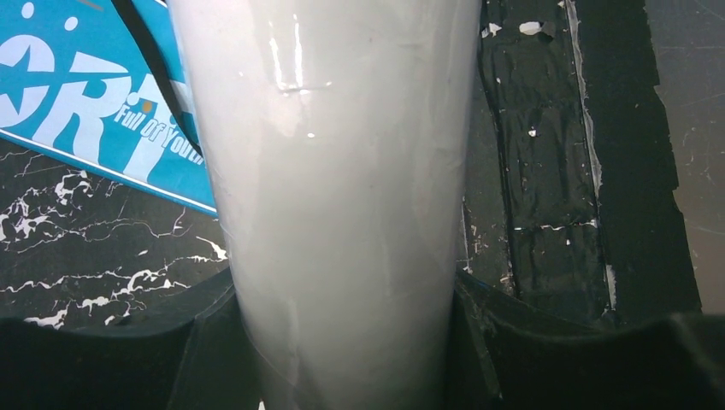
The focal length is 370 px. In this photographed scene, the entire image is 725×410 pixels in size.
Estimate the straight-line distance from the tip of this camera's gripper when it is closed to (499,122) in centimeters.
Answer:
21.7

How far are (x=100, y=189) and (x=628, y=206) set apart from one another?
0.464 m

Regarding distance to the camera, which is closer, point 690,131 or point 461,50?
point 461,50

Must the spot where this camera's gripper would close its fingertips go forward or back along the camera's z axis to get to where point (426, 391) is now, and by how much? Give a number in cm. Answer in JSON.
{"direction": "back", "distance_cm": 5.4}

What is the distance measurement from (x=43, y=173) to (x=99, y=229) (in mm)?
94

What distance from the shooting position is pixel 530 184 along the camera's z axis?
29.4 centimetres

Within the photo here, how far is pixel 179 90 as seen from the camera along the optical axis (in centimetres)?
34.5

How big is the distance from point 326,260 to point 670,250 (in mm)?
305

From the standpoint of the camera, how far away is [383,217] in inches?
2.74

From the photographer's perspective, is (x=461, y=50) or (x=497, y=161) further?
(x=497, y=161)

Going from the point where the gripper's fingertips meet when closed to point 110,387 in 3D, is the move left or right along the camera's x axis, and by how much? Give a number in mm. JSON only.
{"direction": "left", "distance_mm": 40}

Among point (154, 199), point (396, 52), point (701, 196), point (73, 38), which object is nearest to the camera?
point (396, 52)

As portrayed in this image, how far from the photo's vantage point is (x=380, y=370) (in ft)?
0.272

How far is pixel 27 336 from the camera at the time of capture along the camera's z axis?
0.054 meters

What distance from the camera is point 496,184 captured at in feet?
0.987

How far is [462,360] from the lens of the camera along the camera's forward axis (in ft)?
0.291

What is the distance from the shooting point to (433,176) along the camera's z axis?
0.071 m

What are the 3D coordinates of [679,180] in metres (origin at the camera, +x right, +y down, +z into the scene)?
(0.239, -0.021, 0.270)

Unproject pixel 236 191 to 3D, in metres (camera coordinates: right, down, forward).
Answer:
(-0.023, -0.003, 0.071)

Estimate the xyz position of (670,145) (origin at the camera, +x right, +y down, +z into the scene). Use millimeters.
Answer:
(236, -48, 274)

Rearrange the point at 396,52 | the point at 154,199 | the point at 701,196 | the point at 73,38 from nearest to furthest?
1. the point at 396,52
2. the point at 701,196
3. the point at 154,199
4. the point at 73,38

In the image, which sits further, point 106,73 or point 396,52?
point 106,73

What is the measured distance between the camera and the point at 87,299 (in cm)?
34.8

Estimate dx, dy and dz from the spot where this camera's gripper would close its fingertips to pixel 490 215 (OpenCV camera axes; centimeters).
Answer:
(11.1, -1.2, 14.9)

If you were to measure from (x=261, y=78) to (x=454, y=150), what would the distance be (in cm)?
3.9

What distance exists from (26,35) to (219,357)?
493 millimetres

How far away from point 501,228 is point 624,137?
0.114 m
